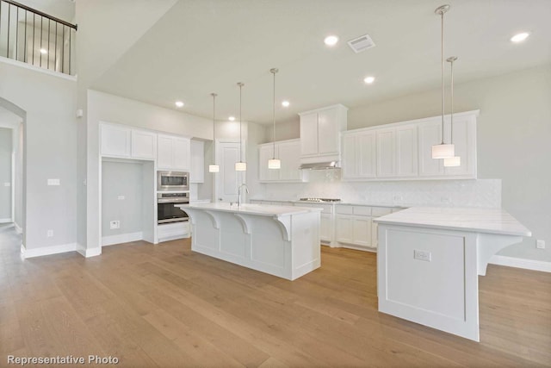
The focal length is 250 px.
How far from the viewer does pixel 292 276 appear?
322 centimetres

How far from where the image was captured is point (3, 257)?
4293mm

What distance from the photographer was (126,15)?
2.90m

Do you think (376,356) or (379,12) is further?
(379,12)

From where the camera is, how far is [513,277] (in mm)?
3311

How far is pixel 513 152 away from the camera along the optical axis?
3793 mm

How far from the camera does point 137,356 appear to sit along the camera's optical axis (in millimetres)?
1818

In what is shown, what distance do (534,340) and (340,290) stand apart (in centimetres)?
159

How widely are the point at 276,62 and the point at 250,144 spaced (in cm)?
321

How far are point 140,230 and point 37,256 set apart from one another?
1.71m

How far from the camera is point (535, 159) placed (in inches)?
143

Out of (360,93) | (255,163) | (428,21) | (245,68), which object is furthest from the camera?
(255,163)

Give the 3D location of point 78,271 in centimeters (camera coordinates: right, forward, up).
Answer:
(-282, 359, -126)

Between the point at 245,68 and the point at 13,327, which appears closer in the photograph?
the point at 13,327

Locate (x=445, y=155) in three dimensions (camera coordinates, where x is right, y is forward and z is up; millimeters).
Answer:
(1793, 2635, 300)

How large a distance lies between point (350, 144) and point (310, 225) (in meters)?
2.29

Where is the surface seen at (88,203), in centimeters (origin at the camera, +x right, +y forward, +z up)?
(-326, 435, -34)

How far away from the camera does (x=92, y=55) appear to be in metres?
3.80

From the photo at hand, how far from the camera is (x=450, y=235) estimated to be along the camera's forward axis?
2.04 metres

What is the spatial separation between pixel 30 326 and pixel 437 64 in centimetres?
545

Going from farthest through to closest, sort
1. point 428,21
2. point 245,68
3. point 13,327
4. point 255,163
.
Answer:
point 255,163 → point 245,68 → point 428,21 → point 13,327

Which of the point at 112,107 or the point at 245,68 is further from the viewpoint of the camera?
the point at 112,107

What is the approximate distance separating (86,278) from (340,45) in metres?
4.43
